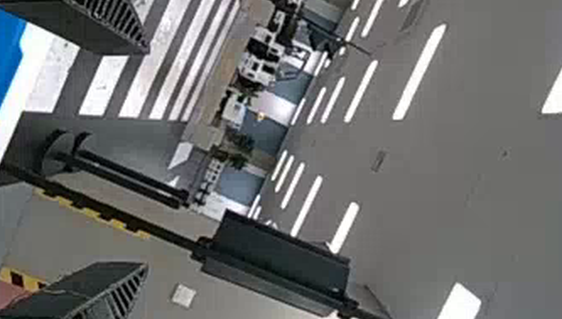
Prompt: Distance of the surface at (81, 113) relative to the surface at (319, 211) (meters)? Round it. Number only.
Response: 4.0

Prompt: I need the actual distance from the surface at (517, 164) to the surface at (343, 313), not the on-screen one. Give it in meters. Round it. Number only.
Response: 1.4

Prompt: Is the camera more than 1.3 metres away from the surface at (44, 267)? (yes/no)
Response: yes

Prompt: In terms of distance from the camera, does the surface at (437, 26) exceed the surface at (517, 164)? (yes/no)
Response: yes

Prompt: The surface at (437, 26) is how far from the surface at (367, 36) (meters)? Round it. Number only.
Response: 3.7

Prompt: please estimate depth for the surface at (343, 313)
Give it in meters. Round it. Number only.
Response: 1.8

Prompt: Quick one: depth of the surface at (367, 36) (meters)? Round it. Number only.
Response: 7.9

